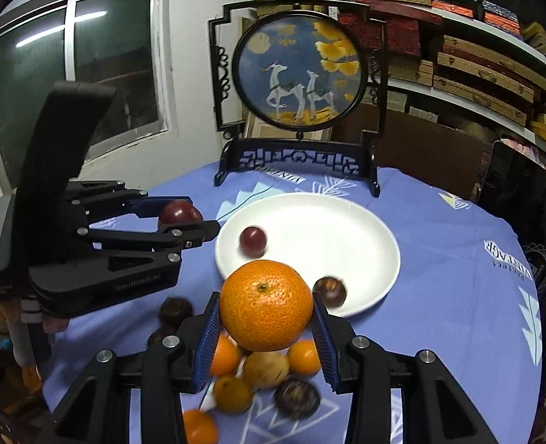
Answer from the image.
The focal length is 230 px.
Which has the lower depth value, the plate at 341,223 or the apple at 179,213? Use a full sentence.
Of the plate at 341,223 and the apple at 179,213, the lower depth value goes to the apple.
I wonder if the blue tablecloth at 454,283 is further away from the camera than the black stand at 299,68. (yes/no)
no
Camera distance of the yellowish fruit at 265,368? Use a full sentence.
Relative to the camera, the yellowish fruit at 265,368 sits at a depth of 6.6 inches.
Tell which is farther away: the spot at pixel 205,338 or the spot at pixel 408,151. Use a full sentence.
For the spot at pixel 205,338 versus the spot at pixel 408,151, the deeper object is the spot at pixel 408,151.
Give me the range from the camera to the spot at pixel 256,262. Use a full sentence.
The z-distance from the camera to the spot at pixel 256,262 is 4.4 inches.
